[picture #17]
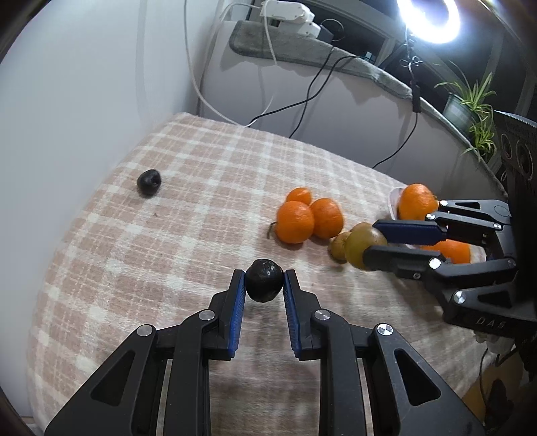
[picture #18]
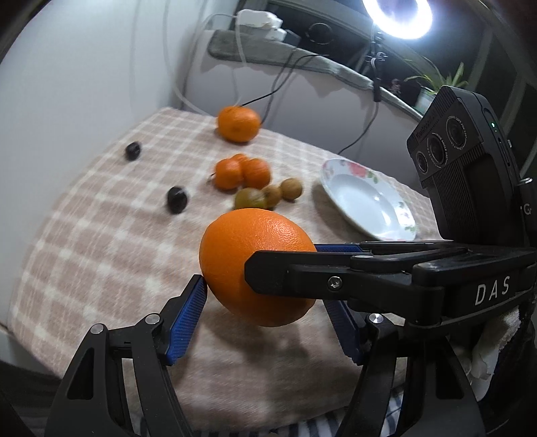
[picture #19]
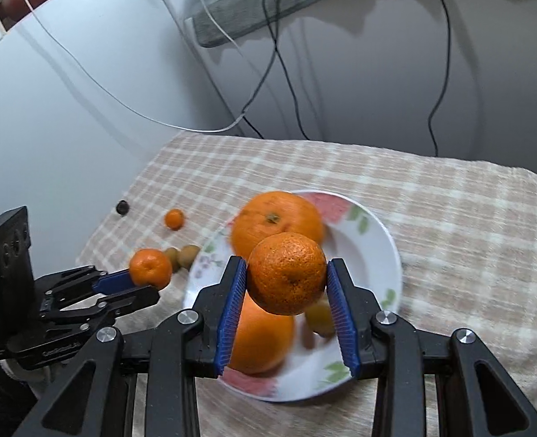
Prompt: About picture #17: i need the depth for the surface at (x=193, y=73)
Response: about 319 millimeters

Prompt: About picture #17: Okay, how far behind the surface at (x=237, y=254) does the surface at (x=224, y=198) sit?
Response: about 37 millimeters

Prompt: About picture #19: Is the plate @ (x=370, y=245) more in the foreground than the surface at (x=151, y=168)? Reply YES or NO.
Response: YES

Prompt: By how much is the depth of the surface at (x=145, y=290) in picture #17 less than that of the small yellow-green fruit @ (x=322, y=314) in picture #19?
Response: 61 millimeters

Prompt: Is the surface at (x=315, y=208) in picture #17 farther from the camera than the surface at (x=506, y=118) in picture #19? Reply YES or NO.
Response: NO

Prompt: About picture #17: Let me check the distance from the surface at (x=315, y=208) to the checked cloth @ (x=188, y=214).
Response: about 115 millimeters

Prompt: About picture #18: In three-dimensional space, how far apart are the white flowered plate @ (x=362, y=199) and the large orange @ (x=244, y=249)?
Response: about 285 millimeters

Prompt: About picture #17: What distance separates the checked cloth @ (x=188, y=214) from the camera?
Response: about 174 millimeters

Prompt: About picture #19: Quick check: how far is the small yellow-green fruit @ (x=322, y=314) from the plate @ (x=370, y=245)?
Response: about 65 millimeters

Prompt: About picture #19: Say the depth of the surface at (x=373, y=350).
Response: about 71 millimeters

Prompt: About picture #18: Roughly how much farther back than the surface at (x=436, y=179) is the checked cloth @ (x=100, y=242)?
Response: about 53 millimeters

